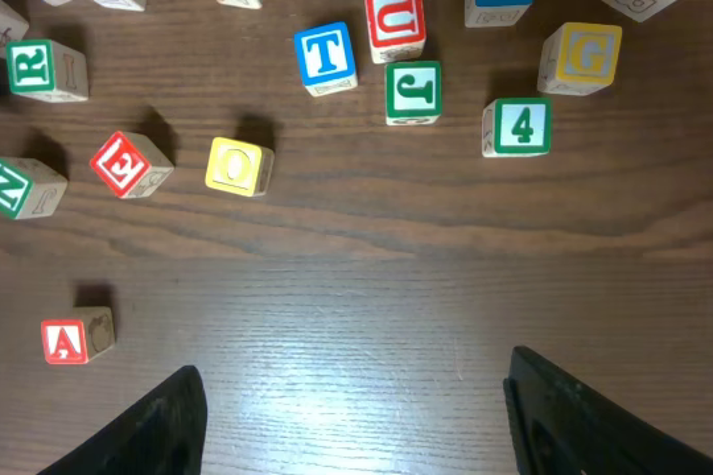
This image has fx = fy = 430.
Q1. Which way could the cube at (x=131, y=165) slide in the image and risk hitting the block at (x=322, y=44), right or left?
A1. right

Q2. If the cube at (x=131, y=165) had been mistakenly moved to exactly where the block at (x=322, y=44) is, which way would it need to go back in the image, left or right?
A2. left

